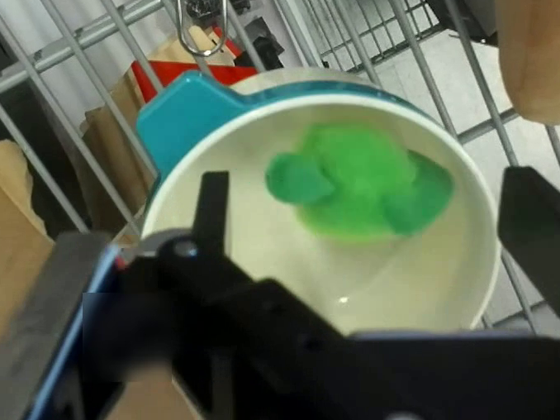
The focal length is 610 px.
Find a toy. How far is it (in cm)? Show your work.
Position in the image: (359, 173)
Edges: (295, 147), (424, 228)
Apparent size = √((424 - 295)² + (228 - 147)²) = 152 px
True size ≈ 5.4 cm
Depth = focal length × true size / apparent size = 610 × 5.4 / 152 = 21.7 cm
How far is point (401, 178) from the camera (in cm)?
21.2
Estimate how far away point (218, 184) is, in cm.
15.1
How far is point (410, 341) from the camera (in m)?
0.097
